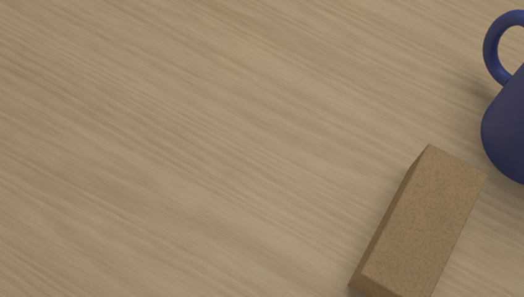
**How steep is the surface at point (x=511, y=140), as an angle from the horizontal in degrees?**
88°

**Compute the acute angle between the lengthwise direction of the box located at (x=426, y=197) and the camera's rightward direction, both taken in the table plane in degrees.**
60°

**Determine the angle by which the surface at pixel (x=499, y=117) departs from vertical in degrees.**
2°

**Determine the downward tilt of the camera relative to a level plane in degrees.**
69°

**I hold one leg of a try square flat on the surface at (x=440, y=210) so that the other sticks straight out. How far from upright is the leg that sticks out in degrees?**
0°

